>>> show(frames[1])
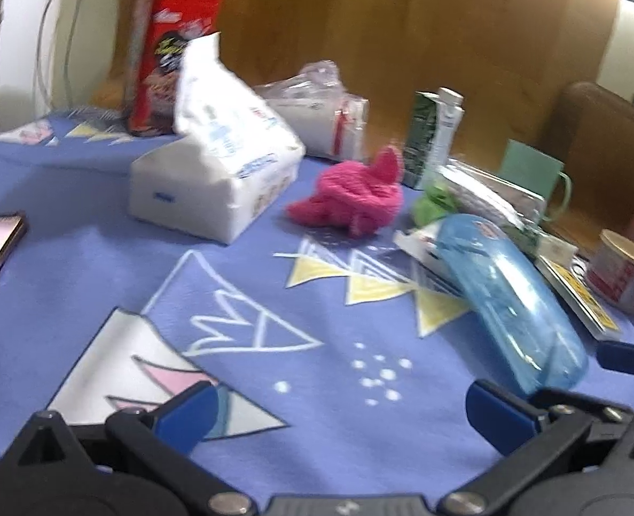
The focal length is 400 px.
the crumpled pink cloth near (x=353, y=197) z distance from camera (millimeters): 287
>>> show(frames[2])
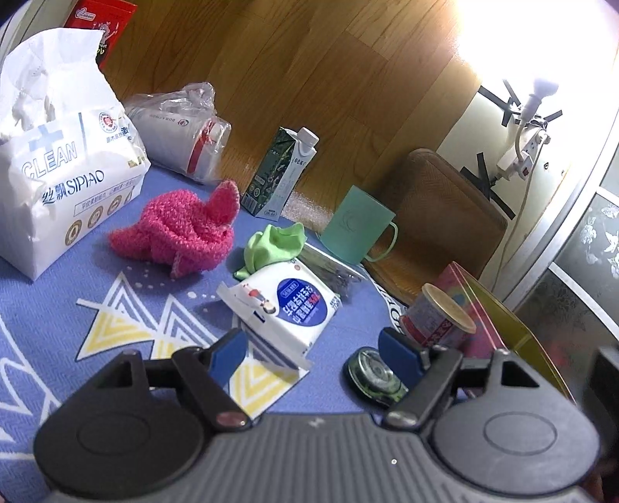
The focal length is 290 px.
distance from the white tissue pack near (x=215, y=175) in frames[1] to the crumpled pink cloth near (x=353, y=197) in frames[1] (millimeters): 101
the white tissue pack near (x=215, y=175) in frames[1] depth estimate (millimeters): 244
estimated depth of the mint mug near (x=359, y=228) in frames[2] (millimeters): 417
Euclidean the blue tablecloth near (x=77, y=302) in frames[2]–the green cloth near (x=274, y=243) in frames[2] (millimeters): 168
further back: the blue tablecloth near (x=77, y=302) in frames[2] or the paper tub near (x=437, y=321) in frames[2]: paper tub
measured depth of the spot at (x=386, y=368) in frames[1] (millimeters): 196
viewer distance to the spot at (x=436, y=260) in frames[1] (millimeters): 288
